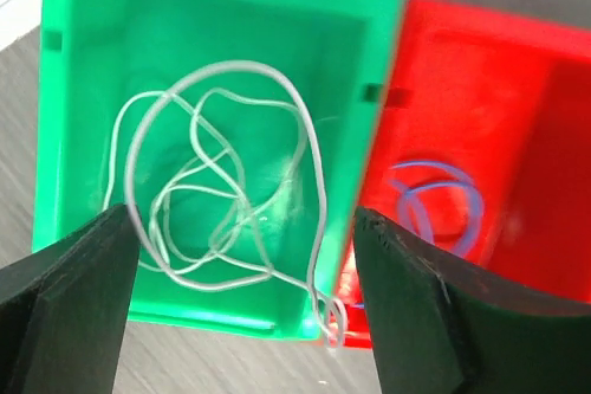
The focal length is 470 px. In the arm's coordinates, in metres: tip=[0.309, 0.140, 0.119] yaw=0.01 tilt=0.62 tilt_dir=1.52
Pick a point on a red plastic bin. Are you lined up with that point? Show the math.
Red plastic bin: pixel (513, 99)
Spot straight below the gripper: (240, 146)
Error right in the picture ≈ 0.143 m
Error up in the picture ≈ 0.025 m
Picture right, in the arm's axes = (cos(yaw), sin(yaw)) = (cos(0.01), sin(0.01)) = (1.000, 0.010)
Picture up, in the arm's axes = (-sin(yaw), cos(yaw)) = (-0.010, 1.000)
Move = error right × picture right + error up × picture up = 0.143 × (1.000, 0.010) + 0.025 × (-0.010, 1.000) = (0.143, 0.026) m
Goal = tip + move = (0.309, 0.140) + (0.143, 0.026) = (0.452, 0.166) m
Distance to move = √(0.143² + 0.026²) = 0.145 m
Lined up (within 0.02 m)? 0.145 ≥ 0.02, so no
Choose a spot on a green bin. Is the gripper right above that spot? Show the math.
Green bin: pixel (135, 17)
Spot straight below the gripper: (240, 146)
Error right in the picture ≈ -0.049 m
Error up in the picture ≈ 0.065 m
Picture right, in the arm's axes = (cos(yaw), sin(yaw)) = (cos(0.01), sin(0.01)) = (1.000, 0.010)
Picture up, in the arm's axes = (-sin(yaw), cos(yaw)) = (-0.010, 1.000)
Move = error right × picture right + error up × picture up = -0.049 × (1.000, 0.010) + 0.065 × (-0.010, 1.000) = (-0.050, 0.065) m
Goal = tip + move = (0.309, 0.140) + (-0.050, 0.065) = (0.259, 0.205) m
Distance to move = √((-0.050)² + 0.065²) = 0.082 m
Lined up (within 0.02 m)? 0.082 ≥ 0.02, so no
